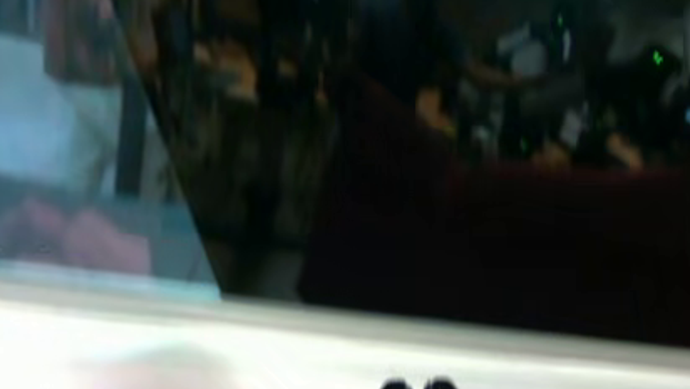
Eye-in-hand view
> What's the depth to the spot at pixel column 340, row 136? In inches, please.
about 16.2 in
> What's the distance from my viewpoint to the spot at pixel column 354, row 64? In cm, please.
about 38.8 cm
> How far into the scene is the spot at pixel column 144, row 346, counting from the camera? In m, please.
about 0.429 m
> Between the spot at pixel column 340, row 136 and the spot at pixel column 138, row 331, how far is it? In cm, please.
about 21.0 cm
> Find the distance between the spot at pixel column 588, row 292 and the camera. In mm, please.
about 489 mm
